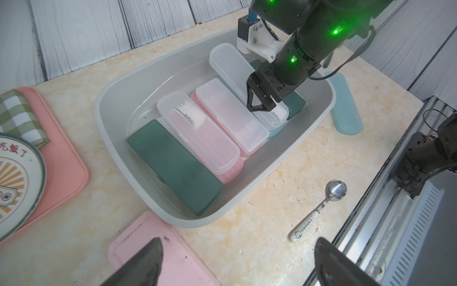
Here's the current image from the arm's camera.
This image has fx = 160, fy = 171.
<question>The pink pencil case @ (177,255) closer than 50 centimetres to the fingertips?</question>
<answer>Yes.</answer>
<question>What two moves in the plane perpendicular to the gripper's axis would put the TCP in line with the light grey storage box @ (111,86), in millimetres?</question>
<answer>Left by 229 millimetres and up by 52 millimetres.</answer>
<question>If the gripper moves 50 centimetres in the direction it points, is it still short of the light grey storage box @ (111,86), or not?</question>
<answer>No.</answer>
